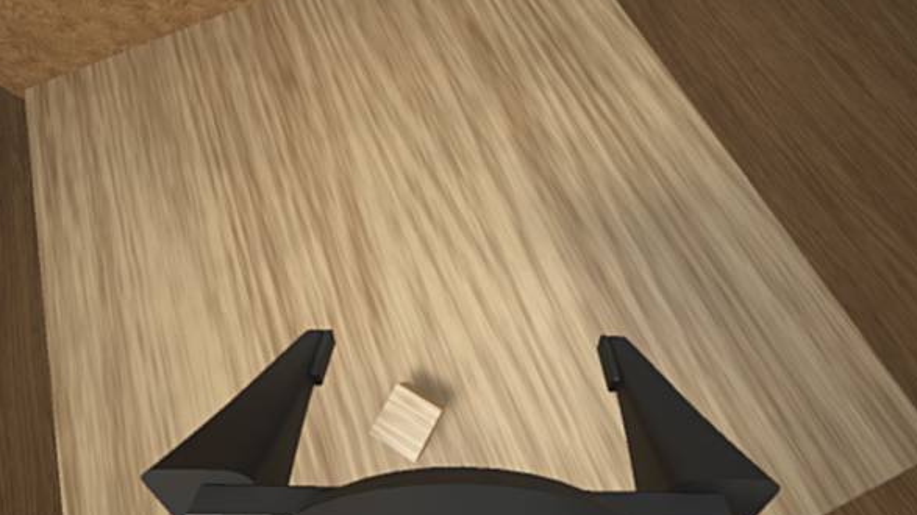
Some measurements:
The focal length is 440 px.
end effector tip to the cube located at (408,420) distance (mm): 246
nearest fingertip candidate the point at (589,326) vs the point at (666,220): point at (589,326)
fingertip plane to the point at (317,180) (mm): 306
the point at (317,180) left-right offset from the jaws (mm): left by 160
